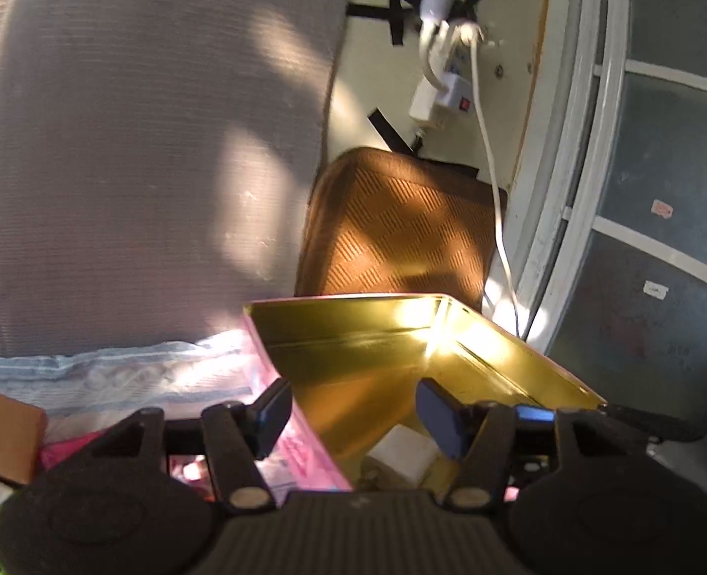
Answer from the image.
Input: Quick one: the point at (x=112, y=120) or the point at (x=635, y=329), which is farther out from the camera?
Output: Probably the point at (x=635, y=329).
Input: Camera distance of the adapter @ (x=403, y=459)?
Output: Close to 27.3 centimetres.
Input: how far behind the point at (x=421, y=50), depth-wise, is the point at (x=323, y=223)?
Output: The gap is 10.3 centimetres.
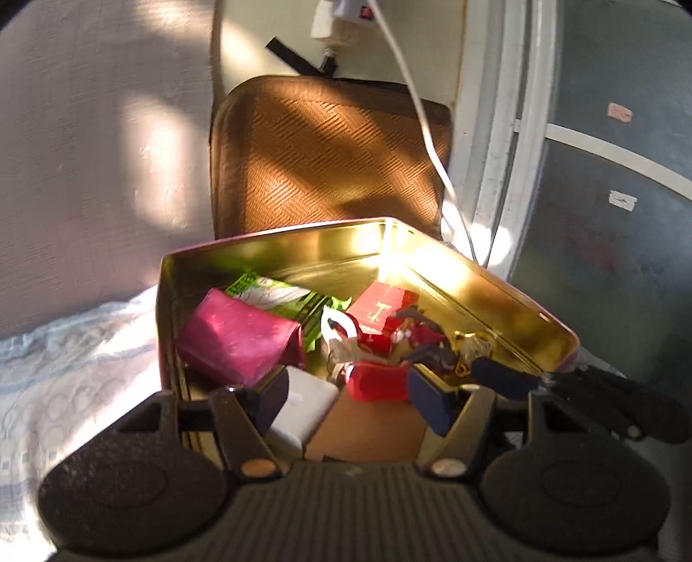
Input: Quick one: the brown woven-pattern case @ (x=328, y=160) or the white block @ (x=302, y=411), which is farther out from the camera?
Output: Probably the brown woven-pattern case.
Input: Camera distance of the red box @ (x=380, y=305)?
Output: Close to 32.8 centimetres.
